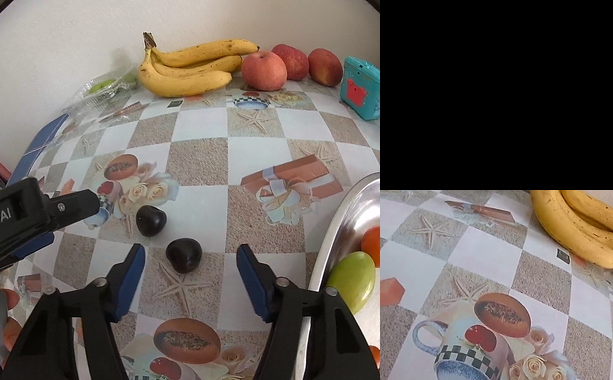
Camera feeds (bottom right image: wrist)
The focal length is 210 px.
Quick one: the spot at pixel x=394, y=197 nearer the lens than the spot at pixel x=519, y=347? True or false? False.
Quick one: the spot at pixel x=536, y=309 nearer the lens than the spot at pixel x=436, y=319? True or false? False.
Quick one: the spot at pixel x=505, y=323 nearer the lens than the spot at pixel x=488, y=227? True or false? True.
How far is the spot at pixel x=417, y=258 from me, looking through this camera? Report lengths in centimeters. Approximately 19.2 cm.
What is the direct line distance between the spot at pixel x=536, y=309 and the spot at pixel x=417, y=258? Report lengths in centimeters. Approximately 12.4 cm.
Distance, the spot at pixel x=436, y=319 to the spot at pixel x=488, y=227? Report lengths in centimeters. Approximately 13.5 cm.
